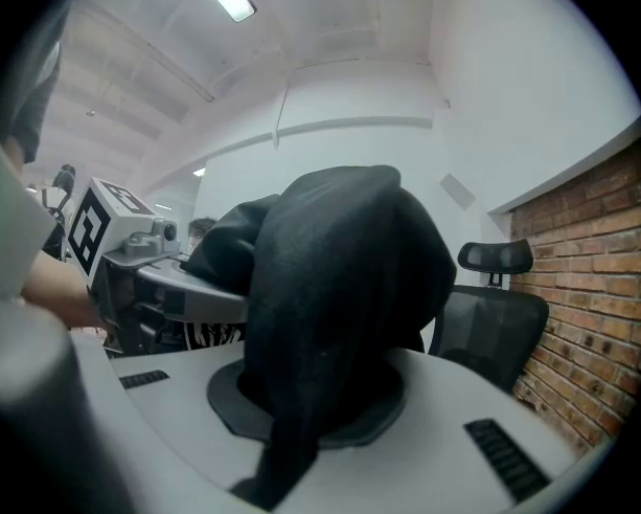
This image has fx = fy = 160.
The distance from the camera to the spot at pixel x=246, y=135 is 119.5 centimetres.
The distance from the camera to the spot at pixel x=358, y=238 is 6.5 centimetres.
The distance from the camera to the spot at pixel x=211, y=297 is 8.4 centimetres.
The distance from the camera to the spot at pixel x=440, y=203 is 83.5 centimetres.
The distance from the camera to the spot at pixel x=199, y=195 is 141.4 centimetres.
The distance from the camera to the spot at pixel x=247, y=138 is 118.8 centimetres.
